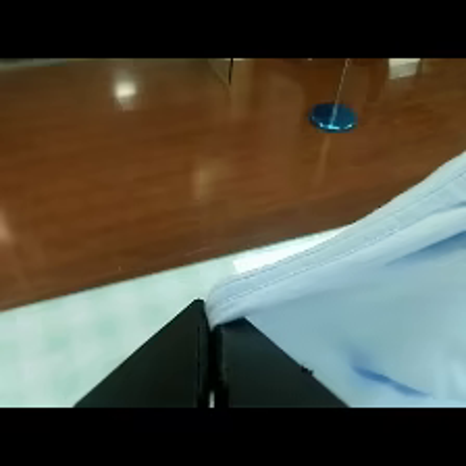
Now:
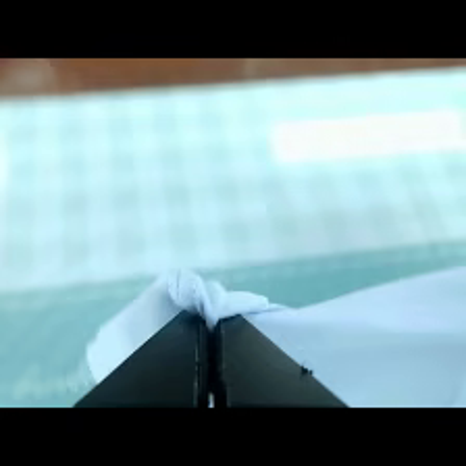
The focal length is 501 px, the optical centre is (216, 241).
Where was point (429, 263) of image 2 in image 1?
out of view
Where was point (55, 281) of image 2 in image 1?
out of view
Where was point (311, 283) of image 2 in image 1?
out of view
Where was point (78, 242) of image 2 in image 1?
out of view
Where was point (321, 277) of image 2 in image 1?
out of view
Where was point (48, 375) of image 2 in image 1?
out of view
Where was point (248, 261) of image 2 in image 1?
out of view
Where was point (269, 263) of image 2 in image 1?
out of view
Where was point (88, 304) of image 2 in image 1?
out of view
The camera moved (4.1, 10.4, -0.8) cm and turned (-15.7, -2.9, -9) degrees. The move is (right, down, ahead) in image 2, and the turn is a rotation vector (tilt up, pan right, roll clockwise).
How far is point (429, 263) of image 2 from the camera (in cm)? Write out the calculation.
Match in image 1: out of view, so can't triangulate
Depth ≈ 73.8 cm
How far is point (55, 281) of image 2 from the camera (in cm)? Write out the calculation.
Match in image 1: out of view, so can't triangulate
Depth ≈ 68.1 cm
